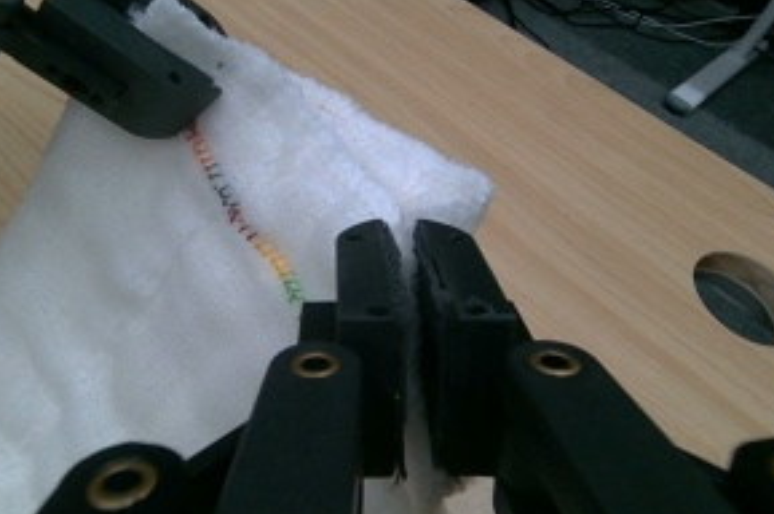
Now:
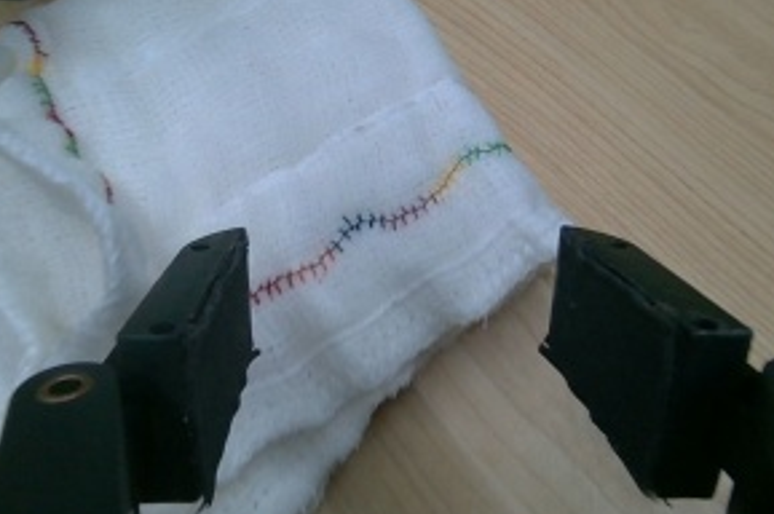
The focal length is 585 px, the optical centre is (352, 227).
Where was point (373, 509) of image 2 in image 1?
out of view
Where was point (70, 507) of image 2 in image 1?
on the gripper
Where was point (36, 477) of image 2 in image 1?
on the gripper
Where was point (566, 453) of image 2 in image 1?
out of view
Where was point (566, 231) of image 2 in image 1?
on the gripper
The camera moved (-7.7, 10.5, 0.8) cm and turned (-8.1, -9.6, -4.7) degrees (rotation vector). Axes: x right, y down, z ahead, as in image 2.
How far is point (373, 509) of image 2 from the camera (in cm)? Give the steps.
Match in image 1: out of view, so can't triangulate
Estimated depth ≈ 12.4 cm
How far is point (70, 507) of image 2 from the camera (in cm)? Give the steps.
Match in image 1: it moves with the camera, so can't triangulate
Estimated depth ≈ 4.8 cm
